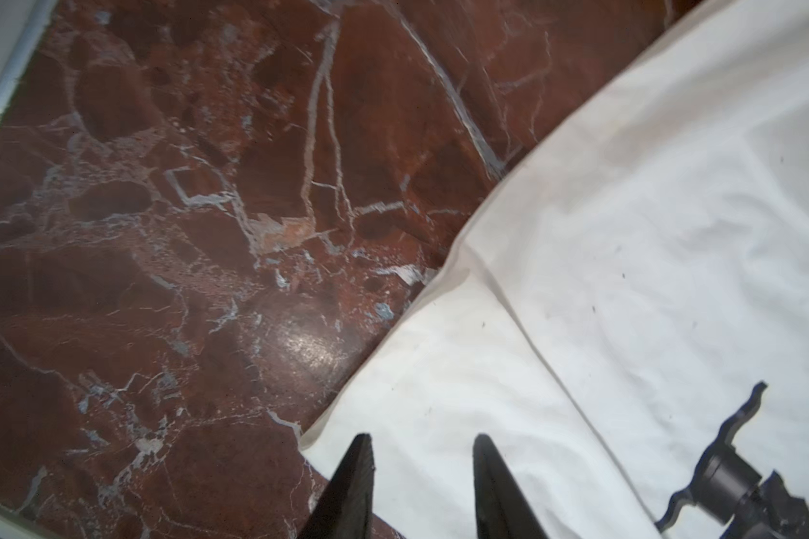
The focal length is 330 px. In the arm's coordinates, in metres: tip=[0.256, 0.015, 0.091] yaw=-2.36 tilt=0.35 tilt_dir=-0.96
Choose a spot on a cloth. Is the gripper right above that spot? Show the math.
Cloth: at (671, 263)
Where the gripper would land: (414, 350)
Gap right in the picture ≈ 0.143 m
Gap up in the picture ≈ 0.043 m
Picture right, in the arm's axes = (cos(yaw), sin(yaw)) = (cos(-2.36), sin(-2.36)) = (-0.710, -0.704)
Picture up, in the arm's axes = (-sin(yaw), cos(yaw)) = (0.704, -0.710)
Move = gap right × picture right + gap up × picture up = 0.143 × (-0.710, -0.704) + 0.043 × (0.704, -0.710) = (-0.071, -0.131) m
New position = tip + move = (0.256, 0.015) + (-0.071, -0.131) = (0.185, -0.116) m
Length of the move = √((-0.071)² + (-0.131)²) = 0.149 m
Lined up (within 0.02 m)? 0.149 ≥ 0.02, so no
